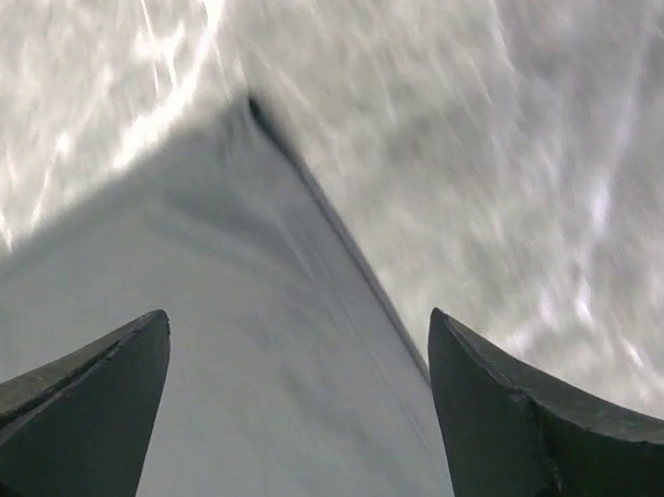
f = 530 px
fingertips to the grey cloth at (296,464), forward component along the gripper's pointing direction only? Reply in plain English.
It's 0.5 centimeters.
